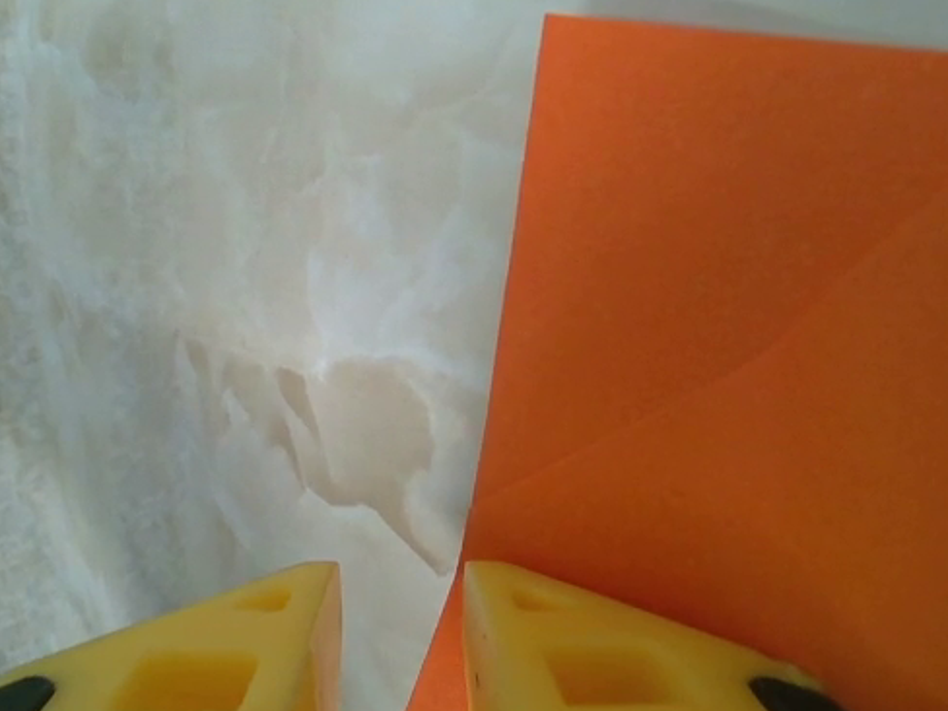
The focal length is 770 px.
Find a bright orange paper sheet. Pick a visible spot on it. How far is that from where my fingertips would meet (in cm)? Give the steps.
Where the fingertips would meet: pixel (406, 597), depth ≈ 9.3 cm
Bright orange paper sheet: pixel (756, 418), depth ≈ 6.6 cm
Ahead = object depth - fingertip depth = 6.6 - 9.3 = -2.7 cm
Right of the fingertips ≈ 3.0 cm
Down from the fingertips ≈ -2.6 cm
Distance = √(ahead² + right² + down²) = √((-2.7)² + 3.0² + (-2.6)²) = 4.8 cm
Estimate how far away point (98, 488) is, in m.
0.220
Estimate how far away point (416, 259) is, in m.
0.101
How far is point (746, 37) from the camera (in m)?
0.063
